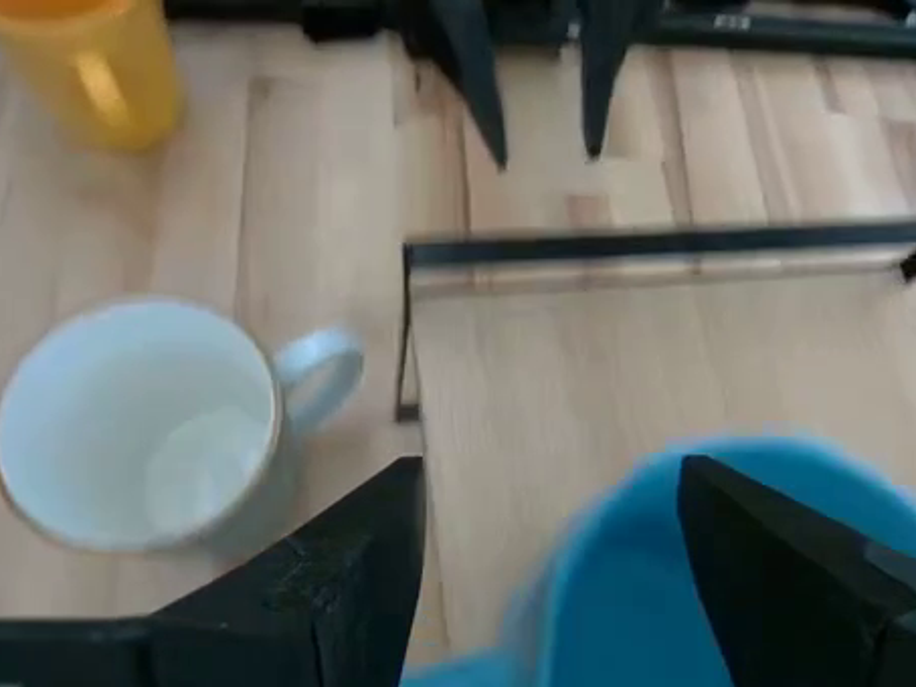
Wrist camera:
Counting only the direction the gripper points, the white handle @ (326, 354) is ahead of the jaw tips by 15.2 cm.
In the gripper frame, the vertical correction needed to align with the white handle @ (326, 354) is 3.1 cm down.
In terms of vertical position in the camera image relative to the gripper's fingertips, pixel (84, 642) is further down.
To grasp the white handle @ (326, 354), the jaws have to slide left.
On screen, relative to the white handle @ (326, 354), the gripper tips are lower.
